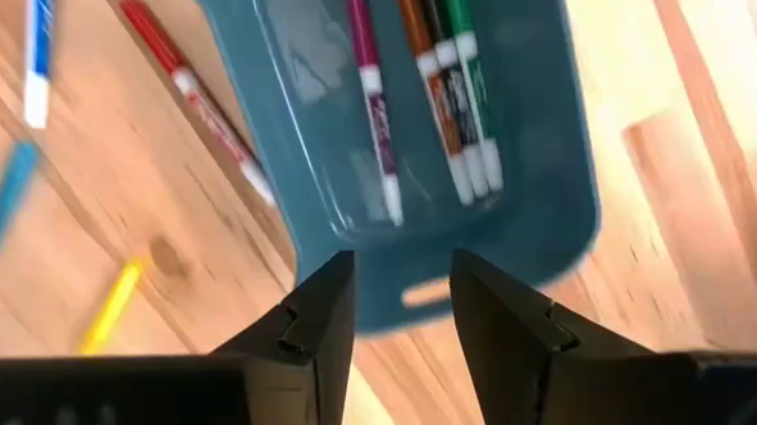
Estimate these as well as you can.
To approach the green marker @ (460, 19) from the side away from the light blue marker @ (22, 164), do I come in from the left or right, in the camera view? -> Right.
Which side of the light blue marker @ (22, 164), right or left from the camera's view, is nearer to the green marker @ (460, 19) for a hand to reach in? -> Right.
